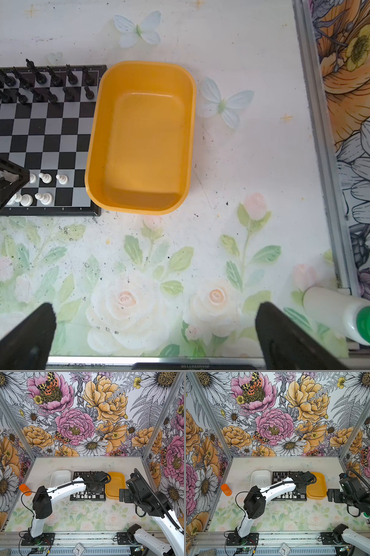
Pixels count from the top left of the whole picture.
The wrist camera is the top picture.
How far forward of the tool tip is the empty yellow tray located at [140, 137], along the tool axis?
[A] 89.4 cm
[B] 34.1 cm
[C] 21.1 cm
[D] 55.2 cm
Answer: [B]
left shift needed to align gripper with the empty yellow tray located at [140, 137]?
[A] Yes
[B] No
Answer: [A]
